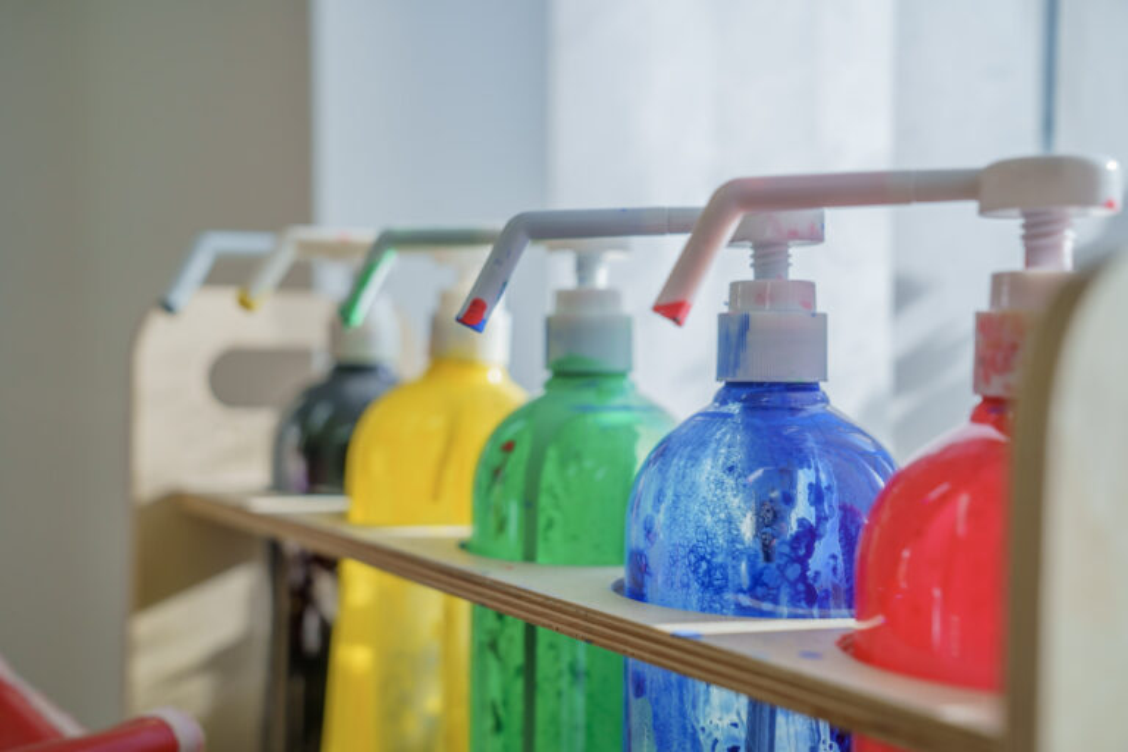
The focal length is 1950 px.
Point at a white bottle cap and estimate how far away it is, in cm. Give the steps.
Position in the image: (1021, 300)
Edges: (981, 395), (1061, 207)
Apparent size = √((1061 - 981)² + (395 - 207)²) = 204 px
Real size ≈ 5.7 cm
Distance = focal length × real size / apparent size = 1950 × 5.7 / 204 = 54.5 cm
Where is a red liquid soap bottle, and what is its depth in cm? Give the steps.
Position in the image: (964, 485)
Edges: (880, 749), (1061, 176)
Apparent size = √((1061 - 880)² + (749 - 176)²) = 601 px
Real size ≈ 16.6 cm
Distance = focal length × real size / apparent size = 1950 × 16.6 / 601 = 53.9 cm
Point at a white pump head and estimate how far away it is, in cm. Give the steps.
Position in the image: (570, 232)
Edges: (458, 312), (758, 221)
Apparent size = √((758 - 458)² + (312 - 221)²) = 313 px
Real size ≈ 10.7 cm
Distance = focal length × real size / apparent size = 1950 × 10.7 / 313 = 66.7 cm
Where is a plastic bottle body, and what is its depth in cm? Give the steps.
Position in the image: (325, 429)
Edges: (284, 491), (366, 366)
Apparent size = √((366 - 284)² + (491 - 366)²) = 149 px
Real size ≈ 7.3 cm
Distance = focal length × real size / apparent size = 1950 × 7.3 / 149 = 95.5 cm
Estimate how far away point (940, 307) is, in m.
0.952
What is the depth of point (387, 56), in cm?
127.9
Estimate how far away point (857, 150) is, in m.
0.938
